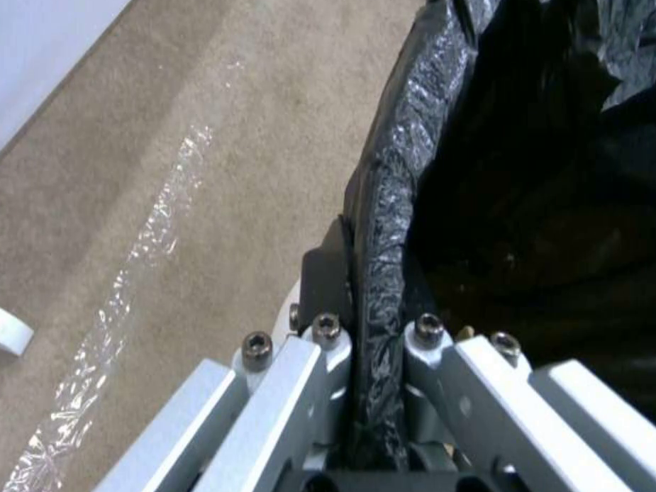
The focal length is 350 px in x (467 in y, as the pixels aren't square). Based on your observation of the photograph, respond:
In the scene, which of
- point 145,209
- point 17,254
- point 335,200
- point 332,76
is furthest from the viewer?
point 332,76

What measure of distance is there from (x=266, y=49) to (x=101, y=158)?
37.9 cm

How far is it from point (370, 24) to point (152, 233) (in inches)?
28.33

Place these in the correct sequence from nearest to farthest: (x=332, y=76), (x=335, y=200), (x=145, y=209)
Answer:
(x=145, y=209) < (x=335, y=200) < (x=332, y=76)

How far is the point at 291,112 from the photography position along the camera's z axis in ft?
2.33

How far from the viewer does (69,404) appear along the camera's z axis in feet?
1.32

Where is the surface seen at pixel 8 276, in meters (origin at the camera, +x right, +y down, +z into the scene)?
(-0.400, 0.029, 0.423)

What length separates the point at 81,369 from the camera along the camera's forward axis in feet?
1.38

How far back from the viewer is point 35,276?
43.4cm

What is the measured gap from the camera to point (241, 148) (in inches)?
24.76

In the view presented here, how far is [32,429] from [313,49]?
2.373ft

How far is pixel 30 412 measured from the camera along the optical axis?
1.268ft

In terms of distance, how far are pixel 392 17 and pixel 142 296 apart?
34.45 inches

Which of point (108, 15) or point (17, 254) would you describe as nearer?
point (17, 254)

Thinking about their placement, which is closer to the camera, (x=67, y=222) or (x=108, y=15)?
(x=67, y=222)

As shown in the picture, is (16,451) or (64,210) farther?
(64,210)

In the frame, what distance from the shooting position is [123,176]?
1.720ft

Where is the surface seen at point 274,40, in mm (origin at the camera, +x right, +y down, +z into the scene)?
(-119, -344, 767)

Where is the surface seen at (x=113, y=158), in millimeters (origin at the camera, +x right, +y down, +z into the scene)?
(-334, -102, 528)

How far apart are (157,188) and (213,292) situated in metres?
0.16

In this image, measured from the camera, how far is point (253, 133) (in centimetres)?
65.3

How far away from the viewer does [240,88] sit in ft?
2.23

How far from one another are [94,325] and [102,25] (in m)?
0.39
